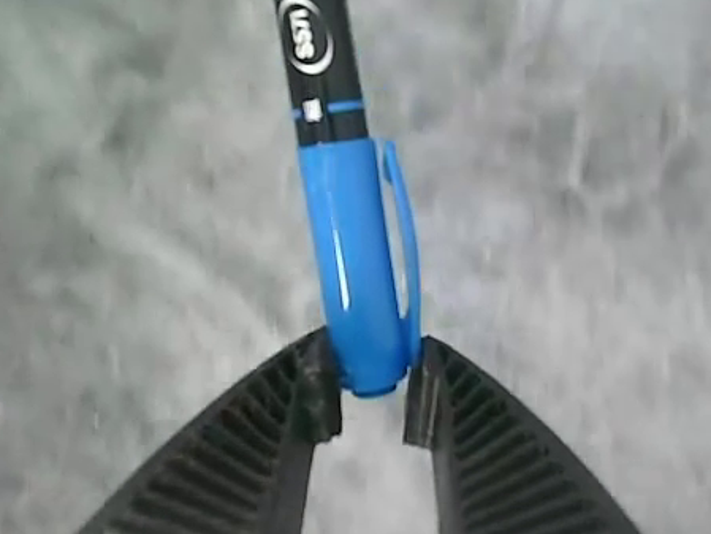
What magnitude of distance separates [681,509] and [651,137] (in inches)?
4.69

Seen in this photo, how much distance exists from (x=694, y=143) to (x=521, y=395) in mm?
83

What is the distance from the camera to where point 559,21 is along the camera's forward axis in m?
0.16

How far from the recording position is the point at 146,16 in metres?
0.16

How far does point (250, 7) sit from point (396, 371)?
0.282 ft

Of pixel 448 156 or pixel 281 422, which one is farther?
pixel 448 156

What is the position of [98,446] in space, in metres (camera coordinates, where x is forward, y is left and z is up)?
(0.218, 0.074, -0.052)

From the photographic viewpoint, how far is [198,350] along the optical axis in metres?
0.20

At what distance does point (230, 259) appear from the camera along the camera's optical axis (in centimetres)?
18.4

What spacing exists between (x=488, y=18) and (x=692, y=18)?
0.05 metres

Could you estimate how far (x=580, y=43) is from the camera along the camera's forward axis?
0.522ft

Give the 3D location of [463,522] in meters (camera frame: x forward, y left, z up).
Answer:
(0.091, -0.014, -0.032)

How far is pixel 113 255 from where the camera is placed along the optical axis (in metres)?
0.19

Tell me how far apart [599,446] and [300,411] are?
0.410ft

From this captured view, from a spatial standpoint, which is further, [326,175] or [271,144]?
[271,144]

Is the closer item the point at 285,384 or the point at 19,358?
the point at 285,384

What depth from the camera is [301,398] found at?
0.12 meters

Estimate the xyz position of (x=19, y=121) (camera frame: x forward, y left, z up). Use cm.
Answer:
(17.3, 7.7, 3.4)

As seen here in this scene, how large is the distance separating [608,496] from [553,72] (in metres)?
0.10

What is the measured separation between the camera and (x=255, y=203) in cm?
17.5

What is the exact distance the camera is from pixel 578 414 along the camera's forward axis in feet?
0.66
